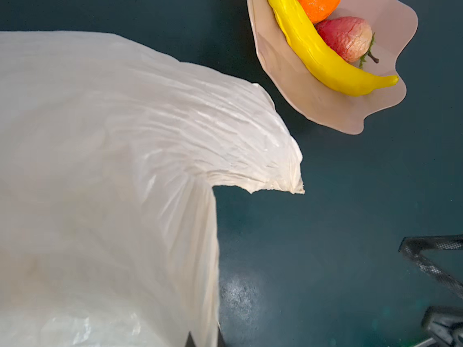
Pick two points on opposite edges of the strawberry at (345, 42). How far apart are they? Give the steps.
Physical span: about 5.3 cm
Edge pixels: (329, 46), (374, 37)
Span in the image = sqrt((374 - 329)^2 + (46 - 37)^2) = 46 px
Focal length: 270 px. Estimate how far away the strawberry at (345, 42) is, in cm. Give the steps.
Distance from the camera = focal length * physical span / span in the image = 270 * 5.3 / 46 = 31.1 cm
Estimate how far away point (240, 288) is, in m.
0.335
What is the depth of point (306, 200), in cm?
36.7
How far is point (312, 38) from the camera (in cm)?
31.3
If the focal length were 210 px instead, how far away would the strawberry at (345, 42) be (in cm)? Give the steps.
Distance from the camera = focal length * physical span / span in the image = 210 * 5.3 / 46 = 24.2 cm
